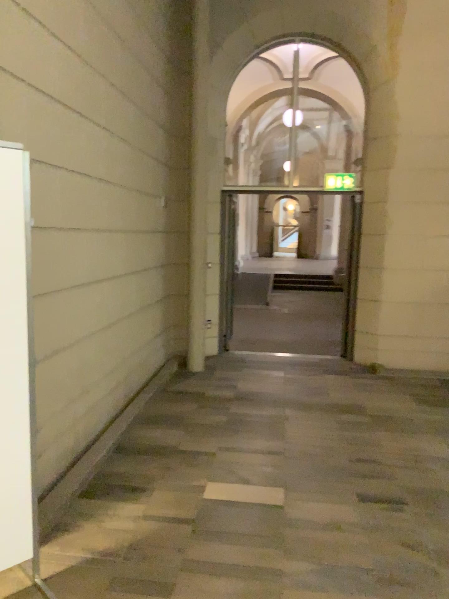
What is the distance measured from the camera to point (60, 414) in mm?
3184

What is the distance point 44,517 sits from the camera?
268 centimetres

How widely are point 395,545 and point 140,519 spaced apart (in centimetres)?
137

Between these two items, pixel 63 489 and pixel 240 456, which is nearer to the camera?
pixel 63 489

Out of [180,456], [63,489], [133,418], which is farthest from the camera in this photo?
[133,418]

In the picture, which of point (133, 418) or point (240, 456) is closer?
point (240, 456)

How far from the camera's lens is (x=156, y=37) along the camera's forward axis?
4.91 meters

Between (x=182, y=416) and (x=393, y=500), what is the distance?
1.90m

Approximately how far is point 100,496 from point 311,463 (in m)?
1.44

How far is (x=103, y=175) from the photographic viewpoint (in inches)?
147

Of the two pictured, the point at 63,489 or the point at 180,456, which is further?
the point at 180,456

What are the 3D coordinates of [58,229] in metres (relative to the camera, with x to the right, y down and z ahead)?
(-1.01, -0.39, 3.02)

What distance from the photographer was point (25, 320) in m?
2.07

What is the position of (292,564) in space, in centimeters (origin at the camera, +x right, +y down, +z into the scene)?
(34, 132, 242)

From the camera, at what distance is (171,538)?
2.60 m

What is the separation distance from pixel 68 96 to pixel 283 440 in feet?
9.45

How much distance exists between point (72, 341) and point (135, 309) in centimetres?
143

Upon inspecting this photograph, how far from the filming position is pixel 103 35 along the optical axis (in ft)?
11.8

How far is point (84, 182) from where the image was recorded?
11.1 feet

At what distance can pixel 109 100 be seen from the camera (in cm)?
377

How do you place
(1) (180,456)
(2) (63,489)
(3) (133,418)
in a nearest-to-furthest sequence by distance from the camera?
1. (2) (63,489)
2. (1) (180,456)
3. (3) (133,418)

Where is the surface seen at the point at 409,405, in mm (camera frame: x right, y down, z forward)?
(1761, 1061, 4695)

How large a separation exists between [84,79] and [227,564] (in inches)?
119
